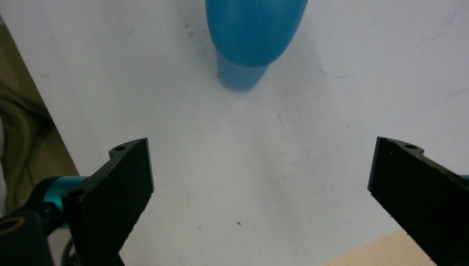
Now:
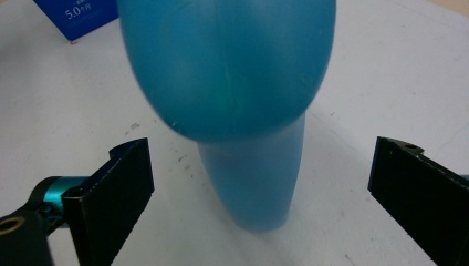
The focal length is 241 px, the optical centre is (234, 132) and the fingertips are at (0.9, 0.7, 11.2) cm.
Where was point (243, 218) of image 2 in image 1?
[226, 81]
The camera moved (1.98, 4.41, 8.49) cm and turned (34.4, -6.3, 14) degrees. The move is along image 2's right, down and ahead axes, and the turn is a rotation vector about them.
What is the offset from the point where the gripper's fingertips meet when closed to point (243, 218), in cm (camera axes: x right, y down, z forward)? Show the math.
In image 1: (226, 81)
Lens distortion: small
Without the rotation = (226, 81) rotated by (-34.4, 6.3, -14) degrees = (259, 230)
Disparity in x = 259 − 243 = 16 px
Pixels from centre = 259 − 234 = 25 px
Depth = (focal length × move right − pixels from centre × move ahead) ÷ disparity = (241 × 1.98 − 25 × 8.49) ÷ 16 = (477.18 − 212.25) ÷ 16 = 264.93 ÷ 16 = 16.6 cm
Right of the camera = (x − centre x) × depth ÷ focal length = (243 − 234) × 16.6 ÷ 241 = 0.6 cm
Down from the camera = (y − centre y) × depth ÷ focal length = (218 − 132) × 16.6 ÷ 241 = 5.9 cm
Offset = (right, down, depth) − fingertips = (0.6, 5.9, 16.6) − (0.9, 0.7, 11.2) = (-0.3, 5.2, 5.4) cm
If I closed now, would that point be between the fingertips? no
